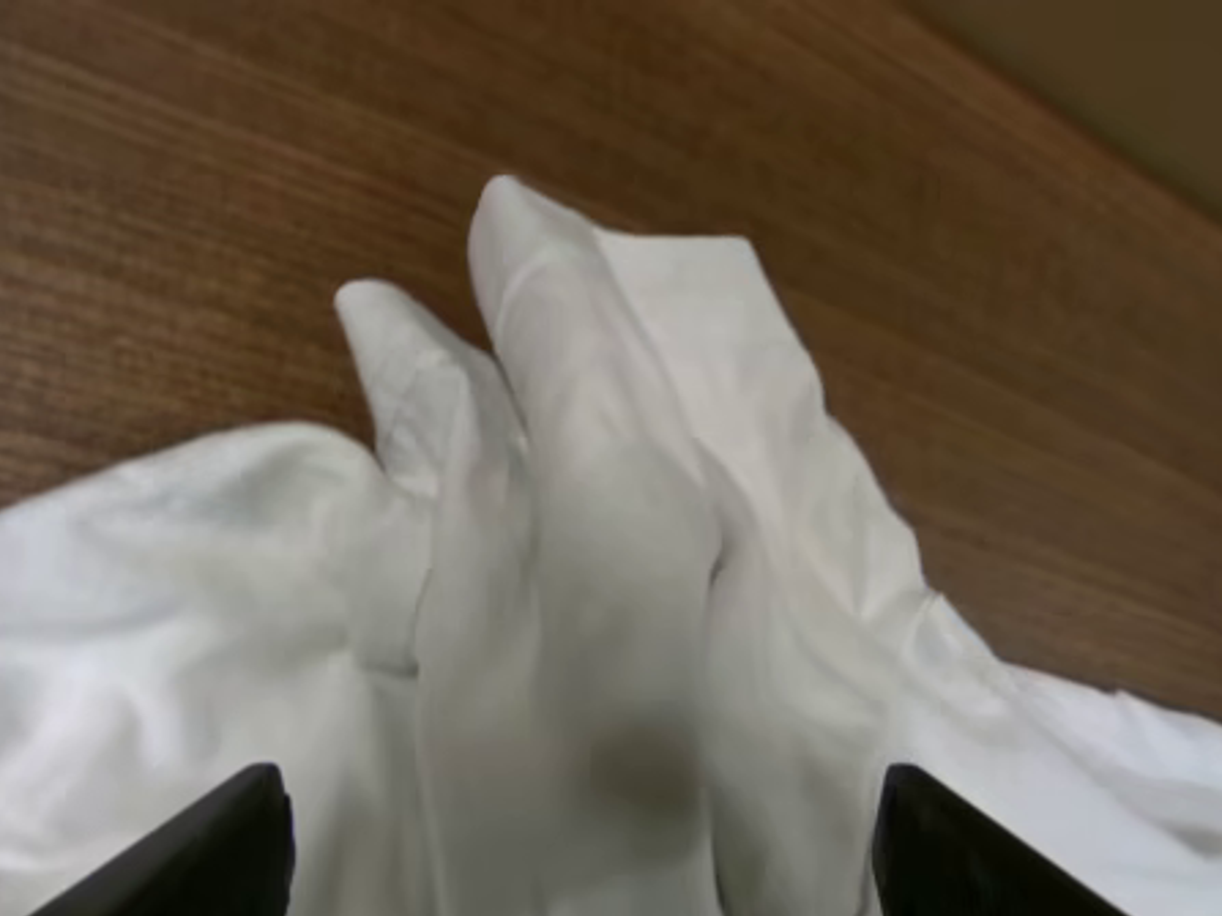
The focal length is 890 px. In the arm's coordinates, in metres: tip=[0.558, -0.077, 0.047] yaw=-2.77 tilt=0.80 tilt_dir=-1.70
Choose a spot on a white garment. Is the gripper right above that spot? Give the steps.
White garment: at (575, 641)
Spot straight below the gripper: (525, 793)
Error right in the picture ≈ 0.004 m
Error up in the picture ≈ 0.019 m
Picture right, in the arm's axes = (cos(yaw), sin(yaw)) = (cos(-2.77), sin(-2.77)) = (-0.932, -0.363)
Picture up, in the arm's axes = (-sin(yaw), cos(yaw)) = (0.363, -0.932)
Move = error right × picture right + error up × picture up = 0.004 × (-0.932, -0.363) + 0.019 × (0.363, -0.932) = (0.003, -0.019) m
New position = tip + move = (0.558, -0.077) + (0.003, -0.019) = (0.561, -0.096) m
Distance to move = √(0.003² + (-0.019)²) = 0.019 m
Lined up (within 0.02 m)? 0.019 < 0.02, so yes
